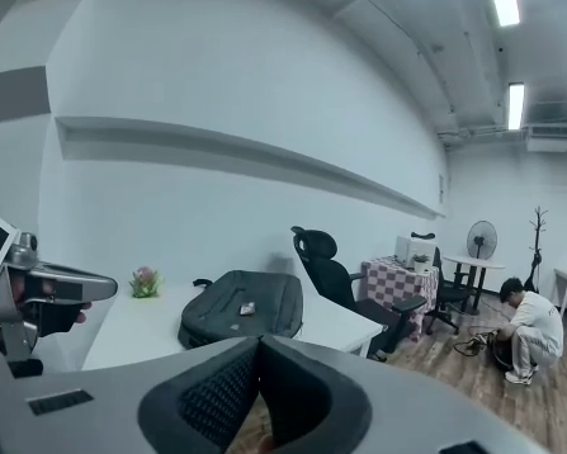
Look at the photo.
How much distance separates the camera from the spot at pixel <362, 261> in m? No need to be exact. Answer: 1.8
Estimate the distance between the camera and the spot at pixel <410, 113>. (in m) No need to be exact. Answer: 2.2
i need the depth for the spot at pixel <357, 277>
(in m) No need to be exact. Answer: 1.5
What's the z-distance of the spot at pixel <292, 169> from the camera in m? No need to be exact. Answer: 1.3
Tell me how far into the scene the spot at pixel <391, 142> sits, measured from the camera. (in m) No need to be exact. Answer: 1.8
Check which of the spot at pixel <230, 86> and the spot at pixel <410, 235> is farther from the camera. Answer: spot at pixel <410, 235>
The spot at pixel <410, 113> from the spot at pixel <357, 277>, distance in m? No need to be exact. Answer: 2.4
